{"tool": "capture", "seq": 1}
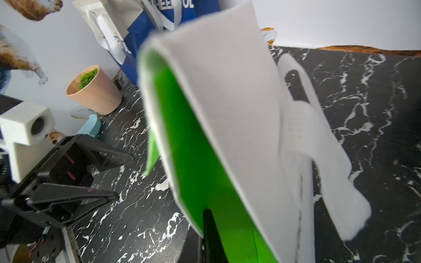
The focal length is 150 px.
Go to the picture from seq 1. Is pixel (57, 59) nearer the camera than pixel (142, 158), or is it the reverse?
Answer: The nearer one is pixel (142, 158).
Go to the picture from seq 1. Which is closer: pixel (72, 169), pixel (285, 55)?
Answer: Pixel (72, 169) is in front.
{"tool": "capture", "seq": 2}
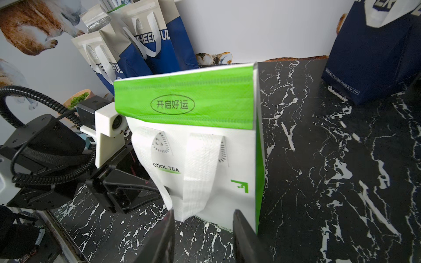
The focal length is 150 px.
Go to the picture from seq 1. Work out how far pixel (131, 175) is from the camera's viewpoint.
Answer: Close to 38 cm.
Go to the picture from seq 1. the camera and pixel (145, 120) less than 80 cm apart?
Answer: yes
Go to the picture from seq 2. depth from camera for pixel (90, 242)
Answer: Depth: 34 cm.
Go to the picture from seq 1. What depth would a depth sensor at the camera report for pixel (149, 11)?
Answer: About 40 cm from the camera.
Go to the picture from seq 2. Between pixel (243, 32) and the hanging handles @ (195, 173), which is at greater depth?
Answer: Pixel (243, 32), it's more distant.
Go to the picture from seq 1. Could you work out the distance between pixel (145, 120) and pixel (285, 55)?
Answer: About 45 cm.
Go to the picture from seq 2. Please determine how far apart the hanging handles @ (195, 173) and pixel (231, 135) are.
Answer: 4 cm or so.
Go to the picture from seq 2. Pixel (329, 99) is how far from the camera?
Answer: Roughly 36 cm.
